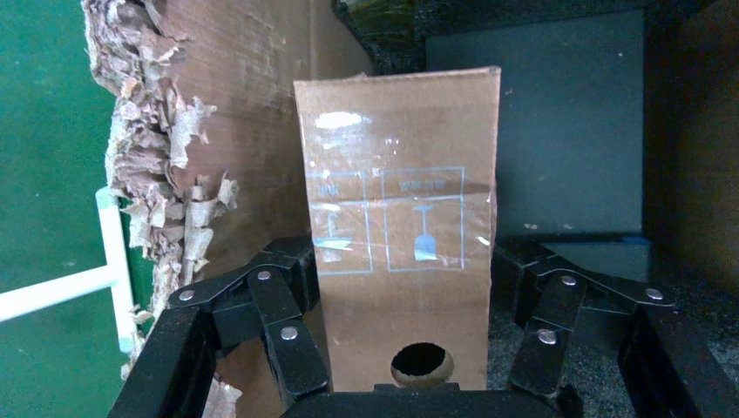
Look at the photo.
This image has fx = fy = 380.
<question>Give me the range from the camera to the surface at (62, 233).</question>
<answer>37 cm</answer>
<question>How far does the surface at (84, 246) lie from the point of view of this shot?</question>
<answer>37 cm</answer>
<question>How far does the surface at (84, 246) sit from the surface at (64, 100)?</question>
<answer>14 cm</answer>
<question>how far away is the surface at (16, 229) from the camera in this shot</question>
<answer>38 cm</answer>
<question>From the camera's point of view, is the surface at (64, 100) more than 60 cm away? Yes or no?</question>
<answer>no</answer>
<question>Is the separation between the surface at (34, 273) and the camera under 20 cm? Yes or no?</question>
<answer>no</answer>
